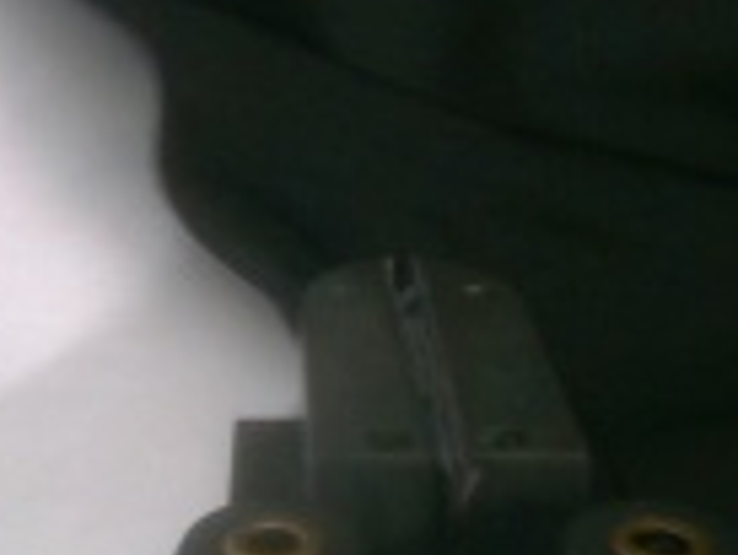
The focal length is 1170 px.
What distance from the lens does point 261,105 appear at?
0.363ft

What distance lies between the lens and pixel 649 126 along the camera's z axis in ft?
0.421

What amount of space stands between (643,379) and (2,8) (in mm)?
75

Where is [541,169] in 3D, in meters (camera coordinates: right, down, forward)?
(0.017, -0.011, 0.118)

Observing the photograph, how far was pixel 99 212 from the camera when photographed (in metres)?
0.116

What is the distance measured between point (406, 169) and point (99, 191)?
31mm

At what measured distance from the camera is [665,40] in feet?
0.441

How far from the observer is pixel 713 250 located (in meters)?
0.120

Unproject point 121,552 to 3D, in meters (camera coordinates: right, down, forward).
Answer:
(-0.023, 0.025, 0.106)

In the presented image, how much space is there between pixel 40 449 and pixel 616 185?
6.2cm

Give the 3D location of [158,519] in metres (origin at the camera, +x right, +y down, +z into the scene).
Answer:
(-0.020, 0.023, 0.108)

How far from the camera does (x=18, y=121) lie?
0.396ft

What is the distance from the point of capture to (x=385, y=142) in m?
0.113

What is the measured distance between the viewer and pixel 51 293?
0.114 meters

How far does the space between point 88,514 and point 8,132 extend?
41 mm

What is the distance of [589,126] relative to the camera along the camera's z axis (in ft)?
0.412
